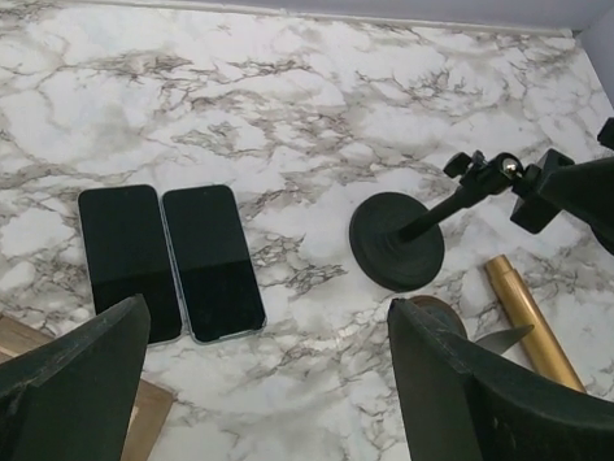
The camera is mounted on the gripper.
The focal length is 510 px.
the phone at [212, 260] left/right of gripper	left
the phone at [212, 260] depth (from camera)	468 millimetres
